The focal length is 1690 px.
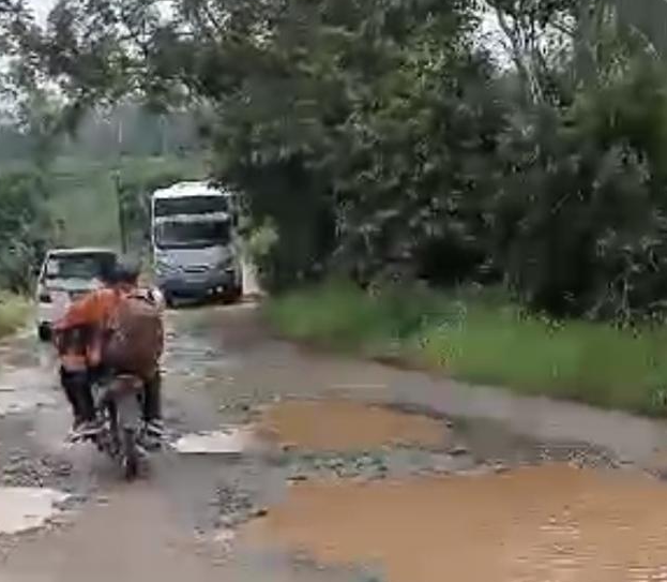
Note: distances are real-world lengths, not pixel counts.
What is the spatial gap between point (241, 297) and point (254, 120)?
603 inches

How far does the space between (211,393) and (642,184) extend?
5360mm

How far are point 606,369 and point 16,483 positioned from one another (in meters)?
6.22

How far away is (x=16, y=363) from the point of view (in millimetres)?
24392

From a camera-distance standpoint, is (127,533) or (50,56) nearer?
(127,533)

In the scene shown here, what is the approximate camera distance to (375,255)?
82.7 ft

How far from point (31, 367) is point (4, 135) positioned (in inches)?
658

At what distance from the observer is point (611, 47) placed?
61.9 feet

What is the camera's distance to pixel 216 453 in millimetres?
14230

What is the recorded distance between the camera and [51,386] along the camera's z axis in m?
20.7

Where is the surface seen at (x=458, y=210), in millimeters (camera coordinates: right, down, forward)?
(1688, -1082, 22799)

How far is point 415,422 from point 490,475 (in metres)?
3.28

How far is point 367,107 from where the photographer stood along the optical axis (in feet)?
82.0

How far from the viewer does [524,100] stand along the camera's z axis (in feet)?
70.5

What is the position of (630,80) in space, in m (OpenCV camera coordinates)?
(3.27, -2.32, 18.65)

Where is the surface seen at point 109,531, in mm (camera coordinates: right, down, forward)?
(-1420, 1521, 10770)

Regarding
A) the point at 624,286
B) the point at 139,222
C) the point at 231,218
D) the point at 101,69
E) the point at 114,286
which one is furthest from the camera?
the point at 139,222

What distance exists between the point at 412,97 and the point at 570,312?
452 centimetres

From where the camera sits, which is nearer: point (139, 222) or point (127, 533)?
point (127, 533)

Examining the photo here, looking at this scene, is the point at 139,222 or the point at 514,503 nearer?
the point at 514,503

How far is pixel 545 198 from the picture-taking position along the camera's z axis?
1997 centimetres

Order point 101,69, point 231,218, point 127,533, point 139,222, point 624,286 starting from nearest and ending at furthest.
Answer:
point 127,533
point 624,286
point 101,69
point 231,218
point 139,222

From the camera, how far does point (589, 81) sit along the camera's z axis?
64.4 ft
